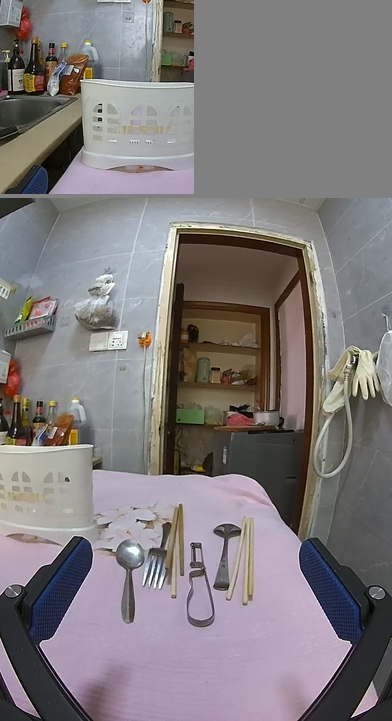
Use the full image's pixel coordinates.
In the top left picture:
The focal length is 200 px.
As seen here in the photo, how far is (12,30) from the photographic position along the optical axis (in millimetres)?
982

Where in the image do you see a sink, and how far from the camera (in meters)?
(18,111), 0.827 meters

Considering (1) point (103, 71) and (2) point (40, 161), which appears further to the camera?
(1) point (103, 71)

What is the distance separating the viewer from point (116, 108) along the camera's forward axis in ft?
0.882

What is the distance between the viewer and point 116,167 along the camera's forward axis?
11.12 inches

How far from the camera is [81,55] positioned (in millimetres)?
935

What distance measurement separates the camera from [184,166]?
272 millimetres

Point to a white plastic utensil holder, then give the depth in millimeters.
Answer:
(141,124), 265 millimeters

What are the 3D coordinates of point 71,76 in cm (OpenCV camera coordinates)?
(-11.5, -9.2, 89.8)

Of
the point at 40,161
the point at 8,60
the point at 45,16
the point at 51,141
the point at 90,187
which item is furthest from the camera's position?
the point at 45,16

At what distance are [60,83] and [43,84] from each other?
3.15 inches

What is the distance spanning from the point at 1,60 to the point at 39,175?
0.968 m

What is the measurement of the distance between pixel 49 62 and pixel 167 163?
84.3cm

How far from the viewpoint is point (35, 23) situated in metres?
1.050

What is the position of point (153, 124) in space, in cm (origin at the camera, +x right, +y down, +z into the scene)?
(7.7, 3.7, 26.2)

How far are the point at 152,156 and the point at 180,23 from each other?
221.1 centimetres

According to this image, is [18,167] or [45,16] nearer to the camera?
[18,167]

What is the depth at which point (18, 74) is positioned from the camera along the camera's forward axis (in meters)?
0.881

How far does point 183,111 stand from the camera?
25.9cm
